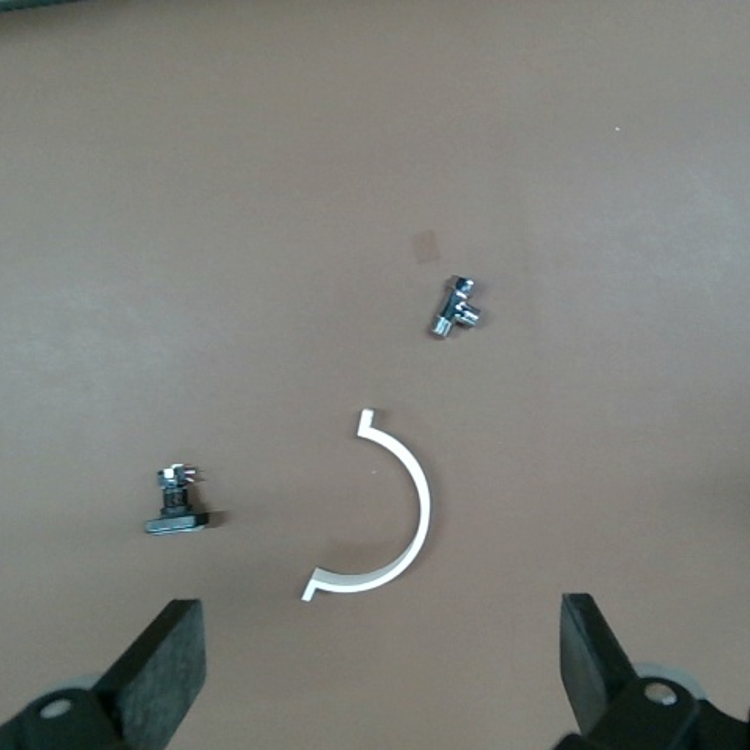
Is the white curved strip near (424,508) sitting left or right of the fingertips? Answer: Right.
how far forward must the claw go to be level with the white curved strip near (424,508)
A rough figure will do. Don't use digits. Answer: Sixteen inches.
